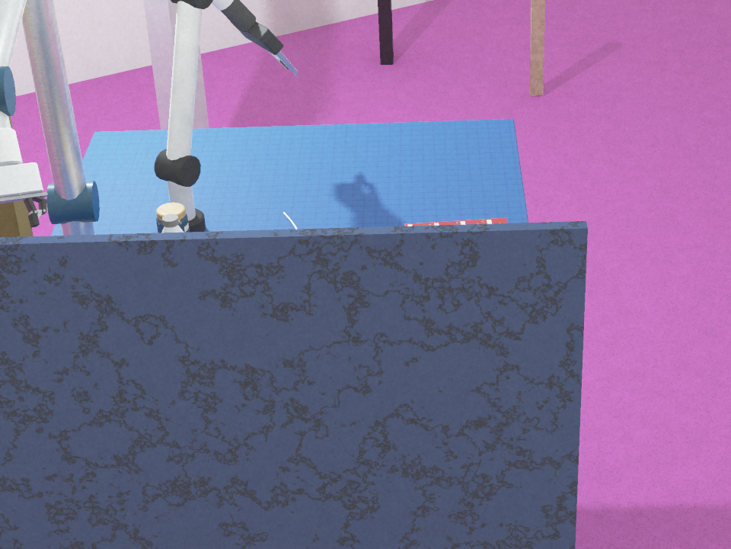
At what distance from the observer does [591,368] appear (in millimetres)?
4124

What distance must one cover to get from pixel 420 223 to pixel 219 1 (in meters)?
0.639

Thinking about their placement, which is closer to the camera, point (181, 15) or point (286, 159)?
point (181, 15)

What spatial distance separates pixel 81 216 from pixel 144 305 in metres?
0.851

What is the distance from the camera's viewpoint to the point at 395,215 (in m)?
3.032

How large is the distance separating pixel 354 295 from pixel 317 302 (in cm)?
5.4

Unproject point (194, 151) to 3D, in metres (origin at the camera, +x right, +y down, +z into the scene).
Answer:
(-0.396, -0.285, 3.334)

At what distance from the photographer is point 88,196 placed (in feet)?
9.268

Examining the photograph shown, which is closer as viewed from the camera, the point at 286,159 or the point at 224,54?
the point at 286,159

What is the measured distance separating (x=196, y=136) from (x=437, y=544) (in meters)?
1.457

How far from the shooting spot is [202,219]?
2992 millimetres

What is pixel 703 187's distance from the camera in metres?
5.007

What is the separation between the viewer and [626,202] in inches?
194.52

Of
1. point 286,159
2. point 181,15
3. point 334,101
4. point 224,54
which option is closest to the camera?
point 181,15

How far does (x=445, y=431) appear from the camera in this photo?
7.028ft

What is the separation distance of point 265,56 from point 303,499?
4168 mm

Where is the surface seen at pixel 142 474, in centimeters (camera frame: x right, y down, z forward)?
(-34.1, 30.6, 220.0)

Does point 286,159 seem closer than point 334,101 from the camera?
Yes

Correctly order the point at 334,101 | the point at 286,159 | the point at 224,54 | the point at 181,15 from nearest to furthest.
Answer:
the point at 181,15
the point at 286,159
the point at 334,101
the point at 224,54

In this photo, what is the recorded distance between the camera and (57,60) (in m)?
2.665

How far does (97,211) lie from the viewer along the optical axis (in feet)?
9.420

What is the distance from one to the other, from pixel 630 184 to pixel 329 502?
3066mm

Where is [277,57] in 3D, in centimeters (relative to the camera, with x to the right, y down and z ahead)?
(-19.4, -47.8, 317.3)
